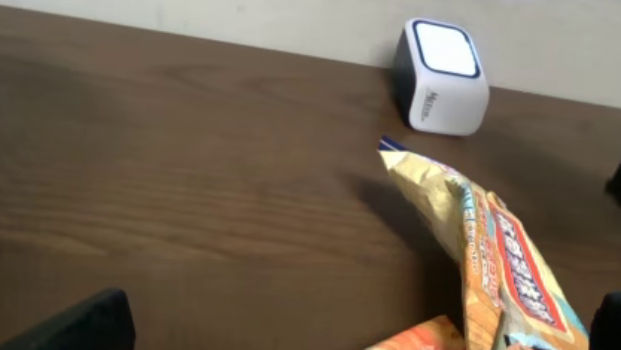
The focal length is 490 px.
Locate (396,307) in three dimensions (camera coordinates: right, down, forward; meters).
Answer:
(0.057, 0.087, 0.318)

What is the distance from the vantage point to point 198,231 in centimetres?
33.6

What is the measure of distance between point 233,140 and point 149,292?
0.168 m

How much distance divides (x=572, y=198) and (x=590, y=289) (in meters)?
0.130

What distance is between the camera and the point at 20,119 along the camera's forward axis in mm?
388

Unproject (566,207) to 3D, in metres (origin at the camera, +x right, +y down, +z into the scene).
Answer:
(0.253, 0.033, 0.456)

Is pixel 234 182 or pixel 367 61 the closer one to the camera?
pixel 234 182

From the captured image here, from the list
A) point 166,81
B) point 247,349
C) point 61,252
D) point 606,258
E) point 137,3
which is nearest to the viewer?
point 247,349

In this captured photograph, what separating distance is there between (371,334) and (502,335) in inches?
3.74

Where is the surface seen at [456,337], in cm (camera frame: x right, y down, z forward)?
(8.7, 9.6, 28.4)

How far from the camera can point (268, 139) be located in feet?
1.442

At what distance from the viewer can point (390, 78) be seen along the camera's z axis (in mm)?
602

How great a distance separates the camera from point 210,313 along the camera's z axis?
288mm

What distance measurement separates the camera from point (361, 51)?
60.1 cm

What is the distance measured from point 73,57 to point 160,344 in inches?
12.88

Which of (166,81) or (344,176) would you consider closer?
(344,176)

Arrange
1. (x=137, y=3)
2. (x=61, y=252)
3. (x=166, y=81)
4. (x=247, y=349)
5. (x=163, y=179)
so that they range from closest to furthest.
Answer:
(x=247, y=349), (x=61, y=252), (x=163, y=179), (x=166, y=81), (x=137, y=3)

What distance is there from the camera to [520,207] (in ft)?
1.440

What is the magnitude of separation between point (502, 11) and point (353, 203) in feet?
1.200

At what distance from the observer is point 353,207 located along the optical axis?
0.389m

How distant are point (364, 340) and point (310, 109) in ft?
0.868

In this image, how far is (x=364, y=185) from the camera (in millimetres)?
415

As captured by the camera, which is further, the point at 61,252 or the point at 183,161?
the point at 183,161
